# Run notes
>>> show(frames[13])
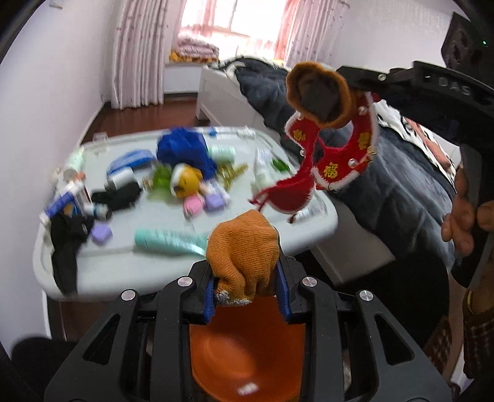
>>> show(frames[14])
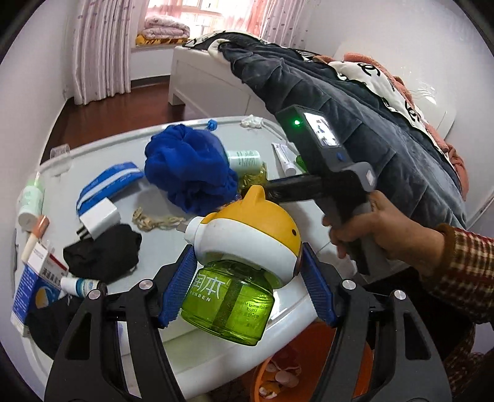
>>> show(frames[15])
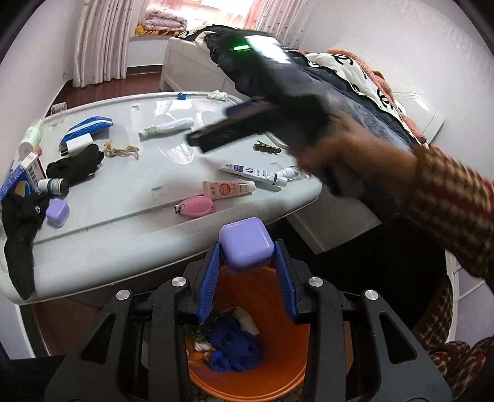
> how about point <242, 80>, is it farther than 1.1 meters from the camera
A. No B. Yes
A. No
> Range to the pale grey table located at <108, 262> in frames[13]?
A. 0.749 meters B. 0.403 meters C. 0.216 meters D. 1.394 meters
C. 0.216 meters
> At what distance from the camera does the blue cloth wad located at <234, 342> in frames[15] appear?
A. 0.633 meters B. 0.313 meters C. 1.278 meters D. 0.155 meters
B. 0.313 meters
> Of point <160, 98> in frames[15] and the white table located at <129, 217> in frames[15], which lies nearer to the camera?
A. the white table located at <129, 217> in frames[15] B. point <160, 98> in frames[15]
A. the white table located at <129, 217> in frames[15]
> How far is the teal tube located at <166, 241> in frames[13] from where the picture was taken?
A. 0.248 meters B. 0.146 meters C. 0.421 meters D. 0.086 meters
A. 0.248 meters
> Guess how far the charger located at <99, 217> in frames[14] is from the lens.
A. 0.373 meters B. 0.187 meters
B. 0.187 meters
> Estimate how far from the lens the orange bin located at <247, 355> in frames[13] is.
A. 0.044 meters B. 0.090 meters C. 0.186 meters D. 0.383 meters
D. 0.383 meters
